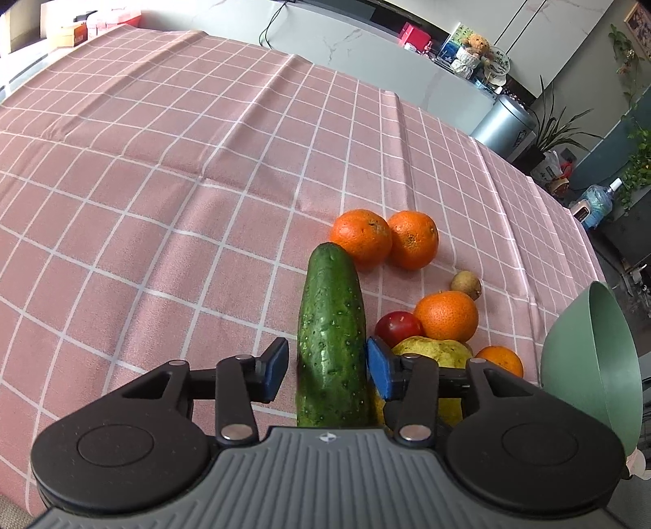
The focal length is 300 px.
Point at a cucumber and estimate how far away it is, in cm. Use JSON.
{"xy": [333, 388], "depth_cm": 12.6}
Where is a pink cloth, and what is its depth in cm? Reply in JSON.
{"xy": [175, 175], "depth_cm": 20.5}
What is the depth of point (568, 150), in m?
1.691
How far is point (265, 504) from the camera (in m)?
0.040
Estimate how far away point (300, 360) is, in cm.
14.3
